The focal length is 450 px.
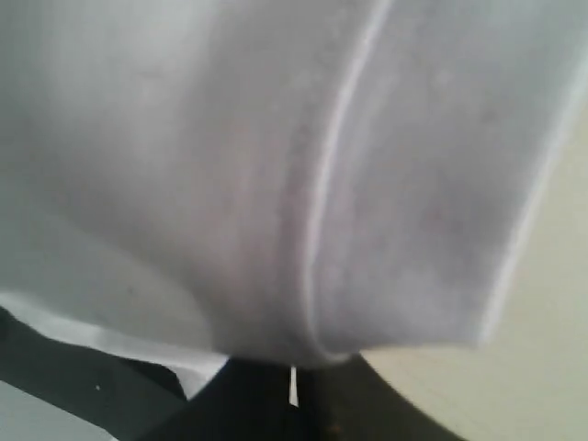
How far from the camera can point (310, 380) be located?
0.085 metres

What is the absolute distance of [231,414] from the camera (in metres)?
0.066

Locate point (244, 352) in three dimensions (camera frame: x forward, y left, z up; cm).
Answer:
(8.9, 0.9, -2.9)

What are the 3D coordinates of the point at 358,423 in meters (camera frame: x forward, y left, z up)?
(0.065, -0.009, -0.031)

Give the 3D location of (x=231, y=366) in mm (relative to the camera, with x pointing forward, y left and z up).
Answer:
(82, 11, -30)

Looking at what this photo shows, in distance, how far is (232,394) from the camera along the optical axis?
0.238ft

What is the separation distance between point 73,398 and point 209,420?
37.6 cm

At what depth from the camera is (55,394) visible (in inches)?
14.82

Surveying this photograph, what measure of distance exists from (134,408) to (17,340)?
0.326 ft

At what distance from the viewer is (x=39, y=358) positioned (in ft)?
1.143

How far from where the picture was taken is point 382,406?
2.73 inches

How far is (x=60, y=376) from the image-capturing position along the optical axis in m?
0.359

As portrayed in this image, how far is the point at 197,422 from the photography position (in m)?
0.064

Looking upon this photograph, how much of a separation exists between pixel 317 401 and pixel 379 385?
0.011 meters

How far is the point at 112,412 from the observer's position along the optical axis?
1.190 feet
